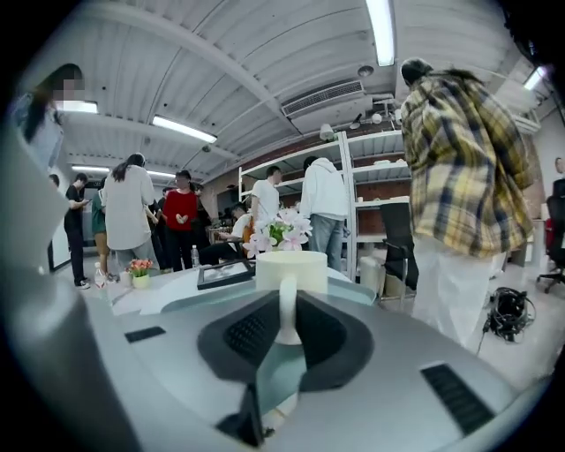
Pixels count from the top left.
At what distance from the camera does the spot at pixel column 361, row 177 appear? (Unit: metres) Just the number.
1.77
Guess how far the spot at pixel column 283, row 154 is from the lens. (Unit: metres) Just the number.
2.98
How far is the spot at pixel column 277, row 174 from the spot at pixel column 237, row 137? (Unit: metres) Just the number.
2.21
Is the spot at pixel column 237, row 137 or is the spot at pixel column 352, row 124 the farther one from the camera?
spot at pixel column 237, row 137
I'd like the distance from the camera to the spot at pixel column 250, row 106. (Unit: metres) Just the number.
2.00
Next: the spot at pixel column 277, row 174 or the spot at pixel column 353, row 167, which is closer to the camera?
spot at pixel column 277, row 174
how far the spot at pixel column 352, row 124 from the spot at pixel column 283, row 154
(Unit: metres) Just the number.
1.75
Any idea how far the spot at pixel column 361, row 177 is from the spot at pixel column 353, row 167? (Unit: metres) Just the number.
0.47
